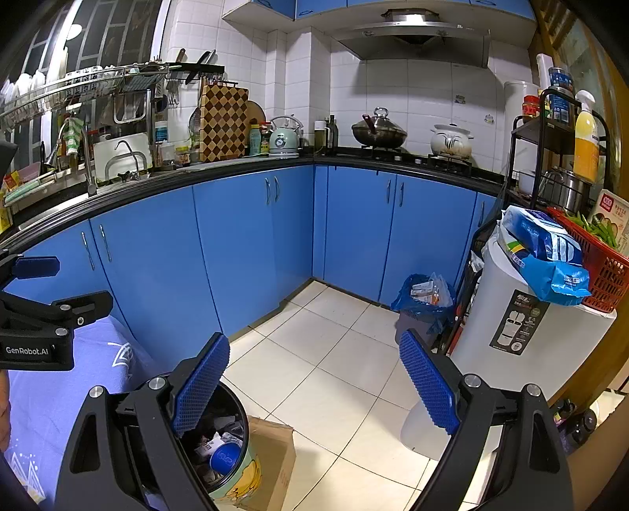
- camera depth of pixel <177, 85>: 86 centimeters
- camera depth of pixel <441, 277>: 103 centimeters
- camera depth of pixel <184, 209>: 71 centimeters
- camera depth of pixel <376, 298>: 134 centimeters
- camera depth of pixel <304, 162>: 114 centimeters
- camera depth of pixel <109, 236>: 51 centimeters
